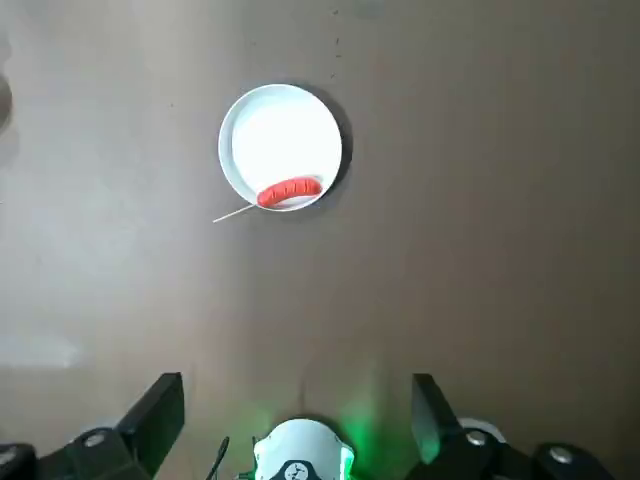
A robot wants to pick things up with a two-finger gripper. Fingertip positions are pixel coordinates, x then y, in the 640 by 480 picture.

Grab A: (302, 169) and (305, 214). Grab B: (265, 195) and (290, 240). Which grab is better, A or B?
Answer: A

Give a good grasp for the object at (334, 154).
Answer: [[284, 172], [293, 215]]

